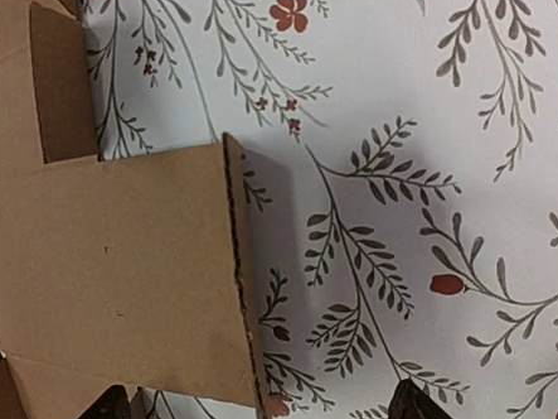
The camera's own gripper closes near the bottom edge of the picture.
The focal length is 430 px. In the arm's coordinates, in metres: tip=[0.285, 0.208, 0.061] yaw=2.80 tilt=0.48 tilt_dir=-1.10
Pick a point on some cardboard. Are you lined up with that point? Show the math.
Cardboard: pixel (92, 269)
Spot straight below the gripper: (314, 321)
Error right in the image: about -0.095 m
Error up in the image: about 0.010 m
Image right, in the arm's axes = (cos(yaw), sin(yaw)) = (cos(2.80), sin(2.80)) = (-0.942, 0.335)
Image up, in the arm's axes = (-sin(yaw), cos(yaw)) = (-0.335, -0.942)
Move = error right * image right + error up * image up = -0.095 * (-0.942, 0.335) + 0.010 * (-0.335, -0.942) = (0.086, -0.041) m
Target = tip + move = (0.285, 0.208) + (0.086, -0.041) = (0.371, 0.167) m
Length of the move = sqrt(0.086^2 + (-0.041)^2) = 0.095 m
Lined up (within 0.02 m)? 0.095 >= 0.02, so no
